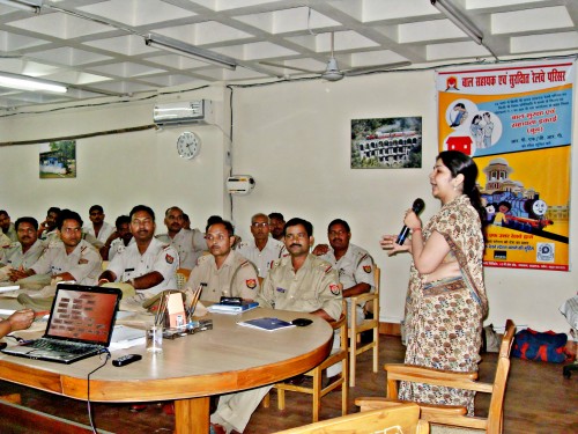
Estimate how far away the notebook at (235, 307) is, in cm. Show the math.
Edges: (207, 309), (257, 307)
Actual size: about 29.3 cm
Apparent size = sqrt((257 - 207)^2 + (309 - 307)^2) = 50 px
Focal length: about 610 px
Distance = focal length * actual size / apparent size = 610 * 29.3 / 50 = 357.5 cm
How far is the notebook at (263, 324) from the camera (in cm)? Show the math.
Edges: (238, 324), (293, 324)
Actual size: about 28.6 cm
Apparent size = 293 - 238 = 55 px
Distance = focal length * actual size / apparent size = 610 * 28.6 / 55 = 317.2 cm
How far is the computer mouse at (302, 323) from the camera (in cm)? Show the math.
Edges: (291, 322), (312, 321)
Actual size: about 11.1 cm
Apparent size = sqrt((312 - 291)^2 + (322 - 321)^2) = 21 px
Distance = focal length * actual size / apparent size = 610 * 11.1 / 21 = 322.4 cm
